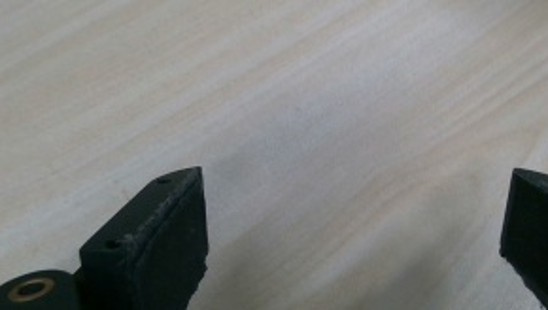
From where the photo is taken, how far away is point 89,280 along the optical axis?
6.7cm

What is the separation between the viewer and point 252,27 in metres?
0.152

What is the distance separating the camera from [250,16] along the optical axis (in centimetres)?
15.4

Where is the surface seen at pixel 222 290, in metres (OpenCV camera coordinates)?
(-0.015, 0.039, 0.119)

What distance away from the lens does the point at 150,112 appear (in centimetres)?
14.2

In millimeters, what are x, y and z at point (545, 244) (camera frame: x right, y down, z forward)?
(55, 18, 77)

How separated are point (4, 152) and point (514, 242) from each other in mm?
151

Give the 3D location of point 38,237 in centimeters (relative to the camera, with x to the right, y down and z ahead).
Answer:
(-6.9, 2.5, 12.9)

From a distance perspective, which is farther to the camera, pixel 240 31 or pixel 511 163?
pixel 240 31

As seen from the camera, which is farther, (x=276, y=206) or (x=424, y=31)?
(x=424, y=31)

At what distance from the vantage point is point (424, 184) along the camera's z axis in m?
0.125

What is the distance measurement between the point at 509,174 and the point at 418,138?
3.1 cm

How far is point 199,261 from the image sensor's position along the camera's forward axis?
0.093m

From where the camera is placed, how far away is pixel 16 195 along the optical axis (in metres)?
0.135

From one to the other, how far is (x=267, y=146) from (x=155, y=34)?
0.060 m

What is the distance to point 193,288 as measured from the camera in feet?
0.293

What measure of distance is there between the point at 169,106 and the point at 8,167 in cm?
5.3

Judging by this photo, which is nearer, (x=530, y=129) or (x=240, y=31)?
(x=530, y=129)

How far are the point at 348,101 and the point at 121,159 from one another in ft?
0.249

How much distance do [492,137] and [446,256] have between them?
0.143 feet

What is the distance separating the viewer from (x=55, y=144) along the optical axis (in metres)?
0.140
